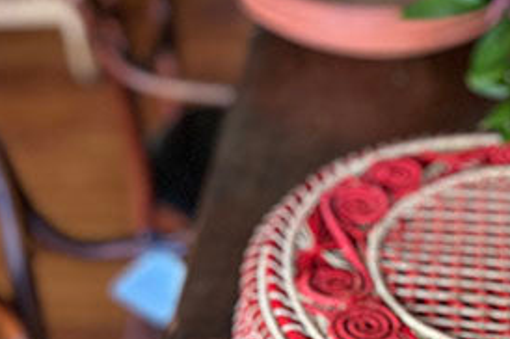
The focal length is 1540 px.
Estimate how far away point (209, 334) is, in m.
1.291
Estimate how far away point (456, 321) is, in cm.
115.6
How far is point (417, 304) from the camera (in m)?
1.167
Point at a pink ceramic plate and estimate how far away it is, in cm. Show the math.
Location: (350, 21)
Opposite edges: (239, 0), (481, 34)
Size in the image = √((481 - 239)² + (34 - 0)²) = 244 px
Real size ≈ 25.2 cm
Depth = focal length · real size / size in the image = 1540 · 25.2 / 244 = 159.0 cm
